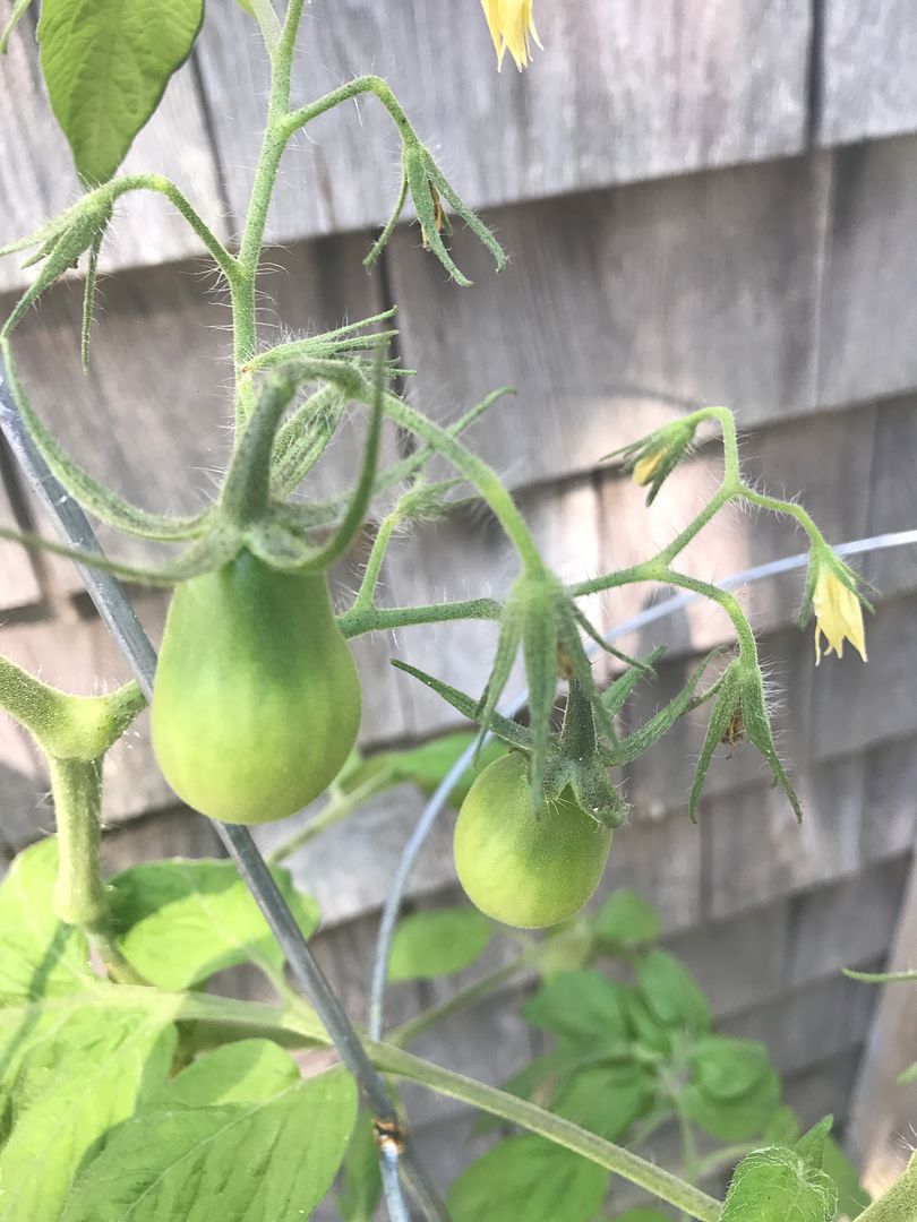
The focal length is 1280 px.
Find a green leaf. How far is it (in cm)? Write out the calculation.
Location: (196, 919)
Edge pixels: (112, 914), (316, 924)
Apparent span = sqrt((316 - 112)**2 + (924 - 914)**2) = 204 px
Real span ~ 4.4 cm
Distance from the camera = focal length * real span / apparent span = 1280 * 4.4 / 204 = 27.6 cm
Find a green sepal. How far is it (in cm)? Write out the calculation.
Location: (717, 728)
Edge pixels: (691, 820), (737, 659)
Apparent span = sqrt((737 - 691)**2 + (820 - 659)**2) = 167 px
Real span ~ 2.7 cm
Distance from the camera = focal length * real span / apparent span = 1280 * 2.7 / 167 = 20.7 cm
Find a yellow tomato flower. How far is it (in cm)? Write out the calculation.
Location: (837, 616)
Edge pixels: (825, 565), (842, 655)
Apparent span = sqrt((842 - 825)**2 + (655 - 565)**2) = 92 px
Real span ~ 1.8 cm
Distance from the camera = focal length * real span / apparent span = 1280 * 1.8 / 92 = 25.0 cm
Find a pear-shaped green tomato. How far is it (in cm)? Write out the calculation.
Location: (254, 693)
Edge pixels: (248, 823), (256, 559)
Apparent span = sqrt((256 - 248)**2 + (823 - 559)**2) = 264 px
Real span ~ 3.5 cm
Distance from the camera = focal length * real span / apparent span = 1280 * 3.5 / 264 = 17.0 cm
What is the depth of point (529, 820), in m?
0.197
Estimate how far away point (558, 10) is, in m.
0.301
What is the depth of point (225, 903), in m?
0.281
